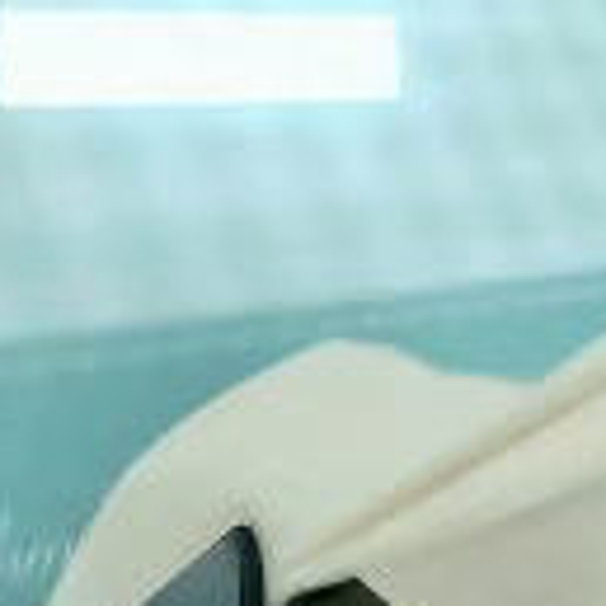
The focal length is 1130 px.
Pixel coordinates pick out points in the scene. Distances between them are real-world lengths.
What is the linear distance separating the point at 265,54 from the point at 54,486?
36.7cm

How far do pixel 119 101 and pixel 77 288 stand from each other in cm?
14.4

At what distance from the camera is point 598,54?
98.3 cm

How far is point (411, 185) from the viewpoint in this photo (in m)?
0.823

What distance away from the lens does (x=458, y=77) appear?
0.894 metres

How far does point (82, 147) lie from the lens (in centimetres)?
72.4

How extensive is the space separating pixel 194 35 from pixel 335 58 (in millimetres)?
111

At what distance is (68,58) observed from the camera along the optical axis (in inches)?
29.62

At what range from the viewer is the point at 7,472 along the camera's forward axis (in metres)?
0.601

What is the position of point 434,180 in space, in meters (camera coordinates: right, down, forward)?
(0.096, -0.089, 0.833)

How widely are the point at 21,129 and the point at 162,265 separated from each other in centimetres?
12.4

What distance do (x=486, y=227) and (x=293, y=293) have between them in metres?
0.177

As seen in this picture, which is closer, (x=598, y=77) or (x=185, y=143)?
(x=185, y=143)

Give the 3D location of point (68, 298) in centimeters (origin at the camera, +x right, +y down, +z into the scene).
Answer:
(-13.9, -0.3, 66.8)

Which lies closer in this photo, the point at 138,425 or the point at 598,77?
the point at 138,425

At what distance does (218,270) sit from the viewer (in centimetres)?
72.1

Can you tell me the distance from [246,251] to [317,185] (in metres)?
0.083

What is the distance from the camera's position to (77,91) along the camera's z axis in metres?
0.739

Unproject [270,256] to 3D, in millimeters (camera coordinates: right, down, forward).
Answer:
(-22, -31, 743)

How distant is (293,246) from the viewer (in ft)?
2.474

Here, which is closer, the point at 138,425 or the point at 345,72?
the point at 138,425
